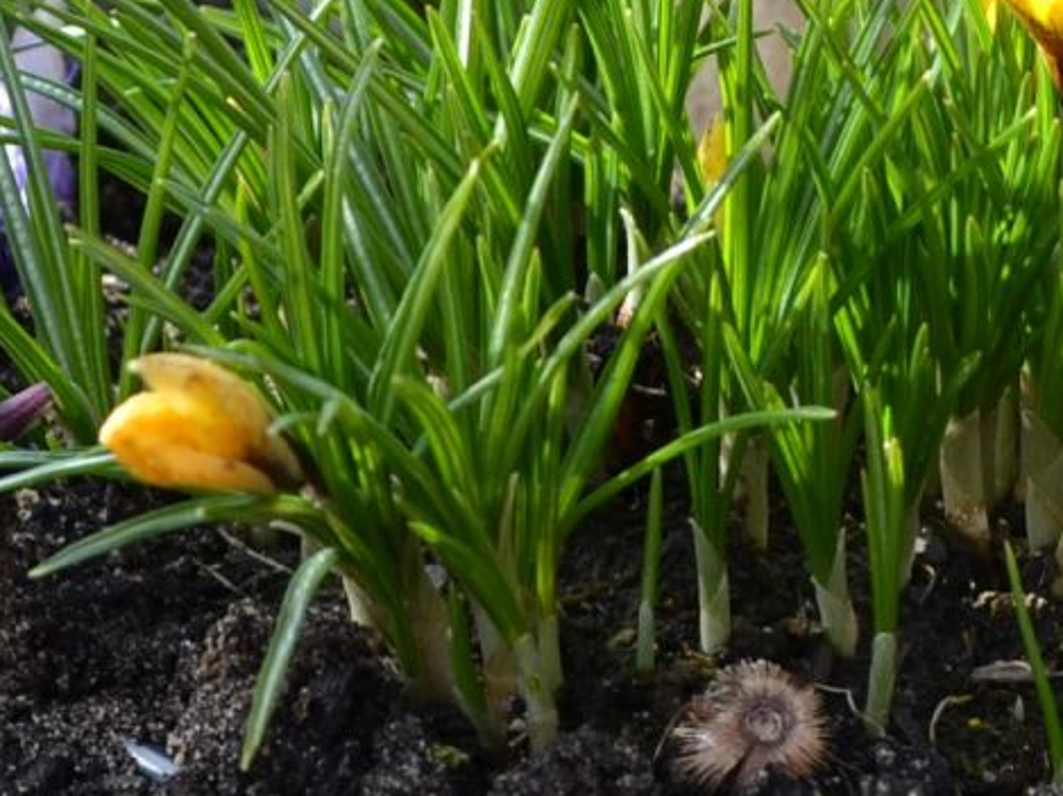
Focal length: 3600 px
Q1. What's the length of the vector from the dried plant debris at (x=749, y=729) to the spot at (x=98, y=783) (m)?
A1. 0.081 m.

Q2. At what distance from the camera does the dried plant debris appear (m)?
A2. 0.422 m.

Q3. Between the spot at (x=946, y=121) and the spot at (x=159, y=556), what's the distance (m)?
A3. 0.121 m.

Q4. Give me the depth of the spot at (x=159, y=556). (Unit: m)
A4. 0.474 m.

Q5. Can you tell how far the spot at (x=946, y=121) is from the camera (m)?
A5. 0.430 m.

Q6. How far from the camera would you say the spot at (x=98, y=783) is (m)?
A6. 0.440 m.

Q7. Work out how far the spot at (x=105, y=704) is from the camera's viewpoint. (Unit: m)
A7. 0.452 m.

